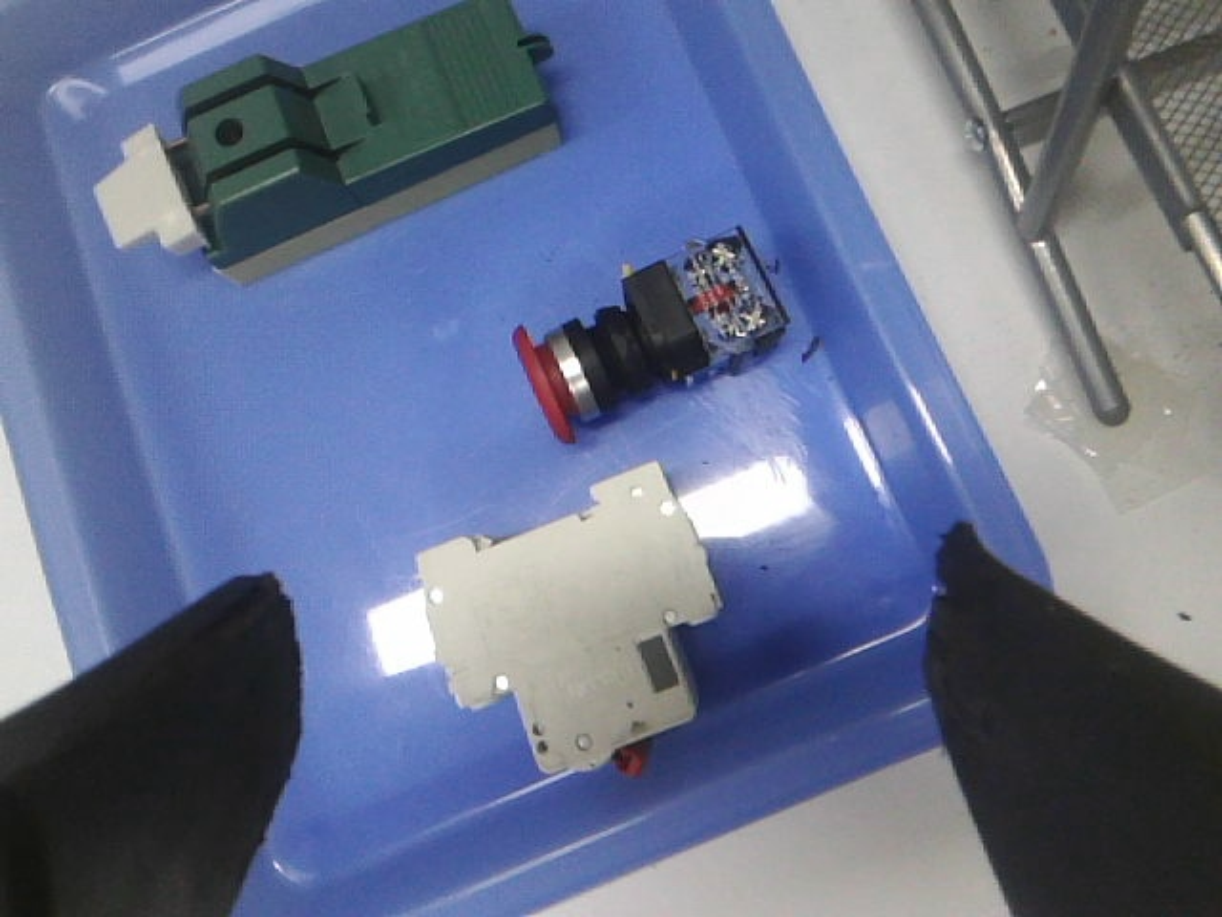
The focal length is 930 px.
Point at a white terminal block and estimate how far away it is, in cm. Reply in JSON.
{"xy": [575, 640], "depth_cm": 24.9}
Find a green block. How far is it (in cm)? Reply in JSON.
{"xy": [365, 125], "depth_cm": 28.6}
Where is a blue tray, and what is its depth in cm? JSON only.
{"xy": [115, 480], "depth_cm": 29.7}
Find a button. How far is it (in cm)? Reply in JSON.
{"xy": [650, 344], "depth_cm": 26.6}
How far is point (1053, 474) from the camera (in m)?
0.280
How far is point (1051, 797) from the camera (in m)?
0.085
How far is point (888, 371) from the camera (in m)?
0.265
